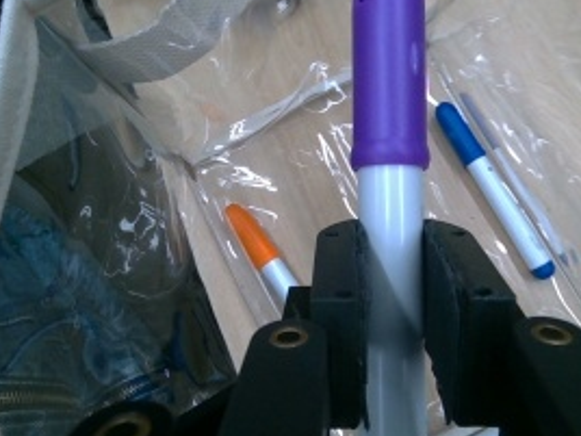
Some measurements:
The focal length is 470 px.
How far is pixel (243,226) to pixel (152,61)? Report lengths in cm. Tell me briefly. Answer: ~15 centimeters
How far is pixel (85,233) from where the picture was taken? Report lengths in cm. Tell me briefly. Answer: 36 centimeters, roughly.
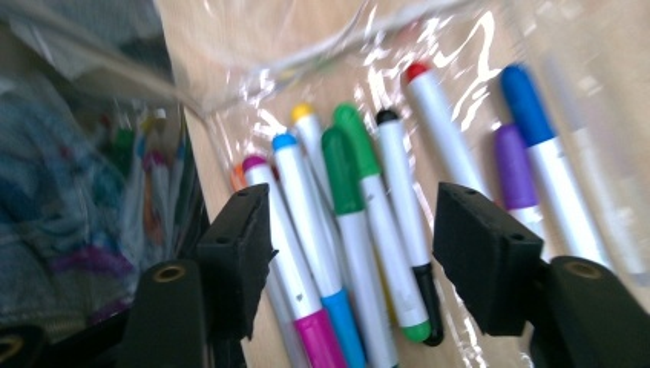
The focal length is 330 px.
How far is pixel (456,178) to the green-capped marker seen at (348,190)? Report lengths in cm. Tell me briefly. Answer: ~6 centimeters
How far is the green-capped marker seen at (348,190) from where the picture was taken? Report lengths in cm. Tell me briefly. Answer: 18 centimeters, roughly.
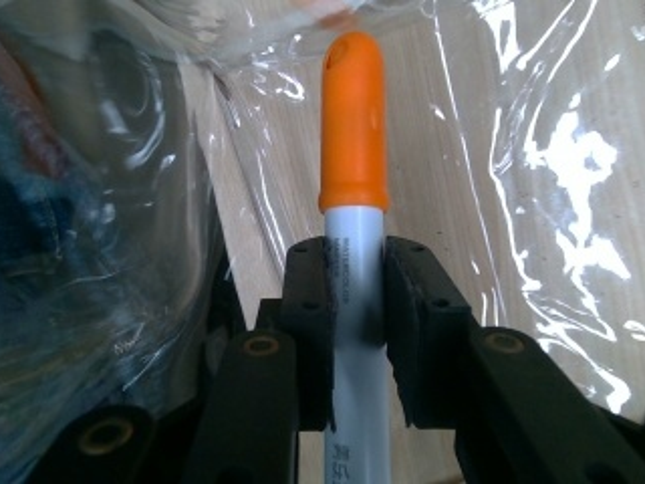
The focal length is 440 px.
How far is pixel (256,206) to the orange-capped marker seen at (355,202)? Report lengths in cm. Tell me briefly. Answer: ~10 centimeters
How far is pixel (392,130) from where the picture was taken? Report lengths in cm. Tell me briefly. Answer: 20 centimeters, roughly.
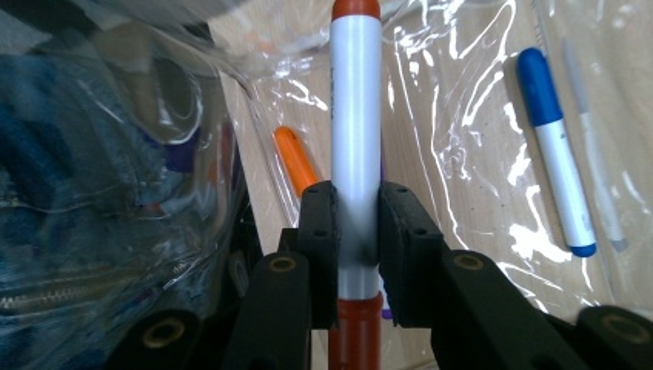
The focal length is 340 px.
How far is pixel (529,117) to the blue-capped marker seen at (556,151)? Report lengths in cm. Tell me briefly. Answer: ~3 centimeters
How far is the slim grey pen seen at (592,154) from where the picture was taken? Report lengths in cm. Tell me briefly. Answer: 22 centimeters, roughly.
